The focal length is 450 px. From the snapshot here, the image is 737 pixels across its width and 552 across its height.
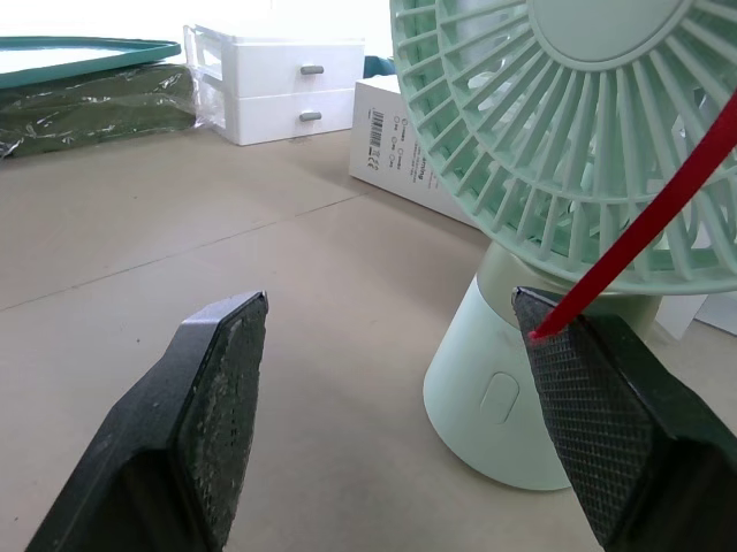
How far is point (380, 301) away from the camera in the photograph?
262 millimetres

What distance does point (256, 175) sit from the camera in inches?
15.76

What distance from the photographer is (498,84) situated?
0.117 m

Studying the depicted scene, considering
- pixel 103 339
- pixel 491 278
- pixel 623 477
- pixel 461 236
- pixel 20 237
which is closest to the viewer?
pixel 623 477

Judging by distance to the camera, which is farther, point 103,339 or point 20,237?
point 20,237

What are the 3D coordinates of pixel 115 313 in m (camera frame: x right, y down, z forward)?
(-0.129, 0.021, 0.228)

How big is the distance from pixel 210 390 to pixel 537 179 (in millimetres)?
91

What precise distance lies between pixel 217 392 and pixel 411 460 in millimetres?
129

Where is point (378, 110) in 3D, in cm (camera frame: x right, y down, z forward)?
(0.7, -13.4, 37.3)

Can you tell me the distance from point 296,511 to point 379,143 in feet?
0.989

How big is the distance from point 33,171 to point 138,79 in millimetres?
125

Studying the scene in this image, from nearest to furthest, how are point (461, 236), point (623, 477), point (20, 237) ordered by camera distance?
point (623, 477) < point (20, 237) < point (461, 236)

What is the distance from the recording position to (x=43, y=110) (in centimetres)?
35.5

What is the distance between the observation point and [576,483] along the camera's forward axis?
0.250 ft

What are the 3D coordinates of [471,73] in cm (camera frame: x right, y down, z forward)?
(2.7, -5.3, 12.0)

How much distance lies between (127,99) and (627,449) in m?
0.460

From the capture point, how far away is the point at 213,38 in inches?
16.66

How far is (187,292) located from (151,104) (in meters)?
0.262

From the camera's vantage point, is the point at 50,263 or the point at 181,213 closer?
the point at 50,263

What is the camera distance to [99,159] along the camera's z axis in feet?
1.272

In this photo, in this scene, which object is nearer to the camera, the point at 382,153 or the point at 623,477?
the point at 623,477

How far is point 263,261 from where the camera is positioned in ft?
0.934

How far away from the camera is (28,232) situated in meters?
0.281
